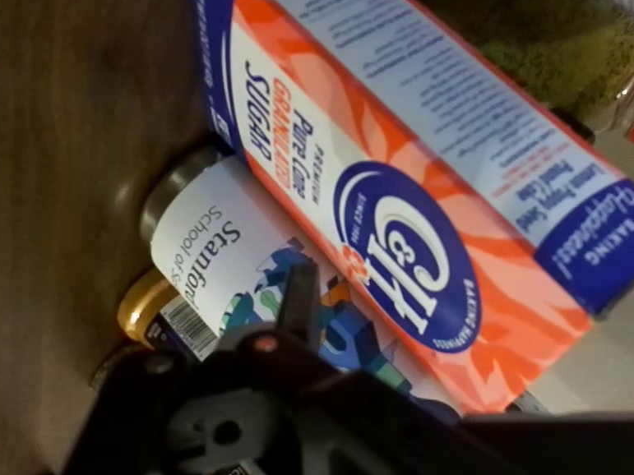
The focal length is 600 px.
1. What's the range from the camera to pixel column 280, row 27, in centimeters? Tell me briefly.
That's 18.2 centimetres.
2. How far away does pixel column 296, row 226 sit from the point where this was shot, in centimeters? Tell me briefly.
It's roughly 24.7 centimetres from the lens.
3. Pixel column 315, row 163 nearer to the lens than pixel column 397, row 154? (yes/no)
no
